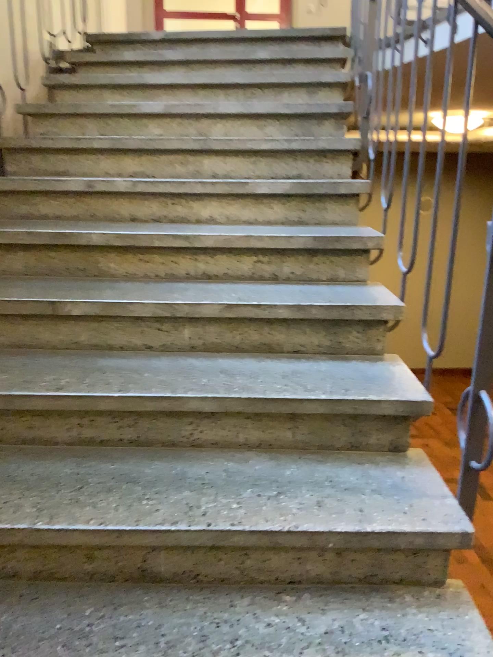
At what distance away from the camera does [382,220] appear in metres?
1.83

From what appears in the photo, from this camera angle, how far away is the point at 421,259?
1.44 meters

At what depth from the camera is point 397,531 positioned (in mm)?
1141

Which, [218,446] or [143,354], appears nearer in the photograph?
[218,446]

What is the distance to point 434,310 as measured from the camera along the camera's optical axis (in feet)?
4.46

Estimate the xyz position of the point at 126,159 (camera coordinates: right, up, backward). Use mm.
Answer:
(-525, 712, -2393)

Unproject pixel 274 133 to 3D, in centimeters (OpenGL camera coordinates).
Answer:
(13, 86, -251)

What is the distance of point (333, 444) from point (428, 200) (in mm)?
678

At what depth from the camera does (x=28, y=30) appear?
10.4 feet

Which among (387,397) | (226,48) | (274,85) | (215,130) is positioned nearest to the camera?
(387,397)

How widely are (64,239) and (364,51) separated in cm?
132

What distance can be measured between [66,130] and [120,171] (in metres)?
0.44

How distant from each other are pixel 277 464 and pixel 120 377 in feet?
1.55

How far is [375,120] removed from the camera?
6.63 ft

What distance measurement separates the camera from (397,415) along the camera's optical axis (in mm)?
1373

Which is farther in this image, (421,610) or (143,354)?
(143,354)

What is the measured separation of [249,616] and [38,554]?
0.48 metres

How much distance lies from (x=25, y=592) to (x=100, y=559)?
0.55 feet

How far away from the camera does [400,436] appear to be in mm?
1400

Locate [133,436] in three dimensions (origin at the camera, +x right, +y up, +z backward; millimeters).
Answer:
(-294, -302, -1433)

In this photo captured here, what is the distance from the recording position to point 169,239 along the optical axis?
2014mm

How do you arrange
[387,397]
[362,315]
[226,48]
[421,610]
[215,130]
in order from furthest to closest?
[226,48] > [215,130] > [362,315] > [387,397] > [421,610]

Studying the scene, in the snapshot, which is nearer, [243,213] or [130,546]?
[130,546]
